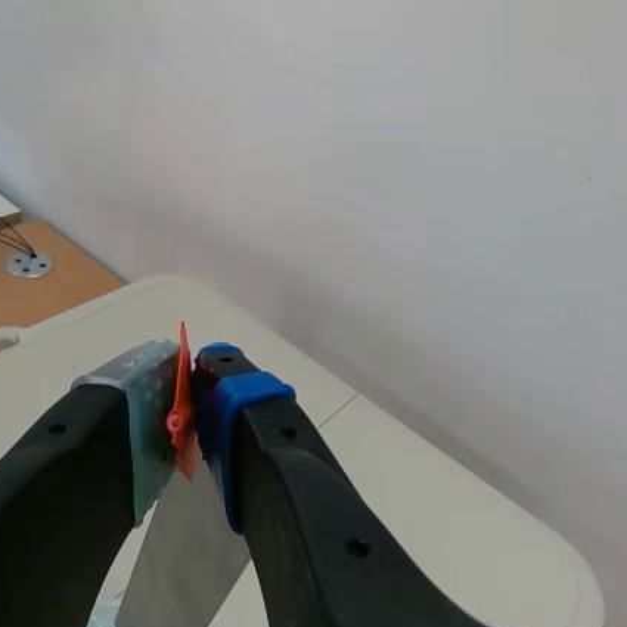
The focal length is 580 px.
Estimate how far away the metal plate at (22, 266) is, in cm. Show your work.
Actual span ≈ 7.3 cm
Opposite edges: (8, 265), (52, 265)
Span in pixels = 52 − 8 = 44 px
Distance from the camera = focal length × actual span / span in pixels = 580 × 7.3 / 44 = 96.2 cm
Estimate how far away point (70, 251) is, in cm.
103.9
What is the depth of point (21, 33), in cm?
90.1
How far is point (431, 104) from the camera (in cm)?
56.2
